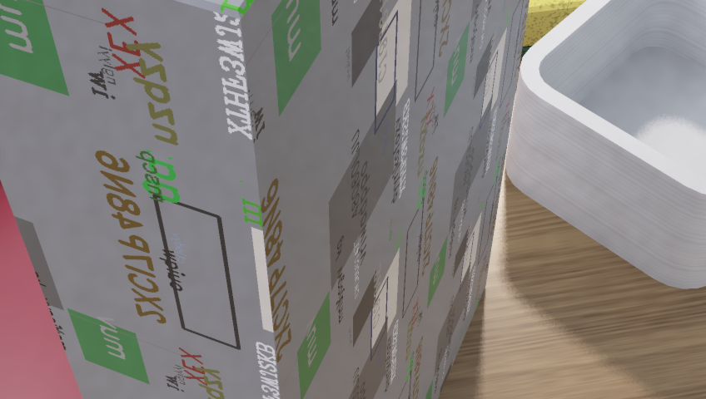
closest to cam between the spot at pixel column 459, row 299 and the spot at pixel column 24, row 126? -> The spot at pixel column 24, row 126
How far is the spot at pixel column 459, row 250 from where the picture was taken? Report lengths in millimetres. -> Around 394 mm
Estimate the camera's range to the spot at pixel column 252, row 66. Report lengths in millimetres. -> Around 160 mm
Please report the distance between the lens and the spot at pixel column 703, row 124. Report lengths in millimetres. -> Around 554 mm
What distance separates the spot at pixel column 312, row 342 from the spot at pixel column 459, row 250? Report lengths in millimetres. -> Around 161 mm
